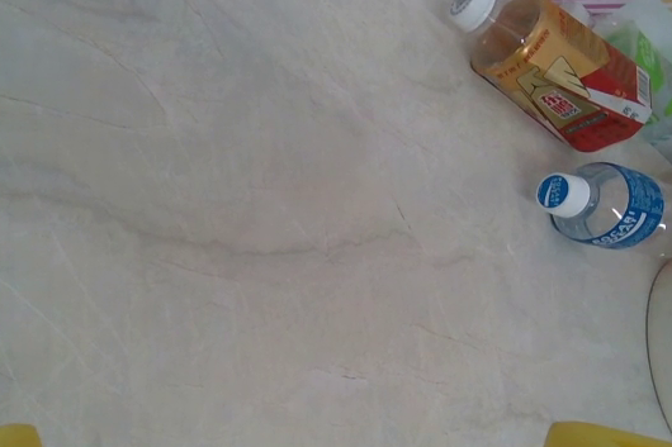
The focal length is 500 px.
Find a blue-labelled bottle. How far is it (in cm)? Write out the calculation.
Pixel: (606, 204)
Edge pixels: (616, 248), (623, 168)
Span in pixels = sqrt((623 - 616)^2 + (248 - 168)^2) = 80 px
Real span: about 6.2 cm
Depth = focal length * real span / span in pixels = 500 * 6.2 / 80 = 38.8 cm
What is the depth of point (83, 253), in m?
0.228
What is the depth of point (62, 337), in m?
0.217
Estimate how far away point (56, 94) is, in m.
0.237
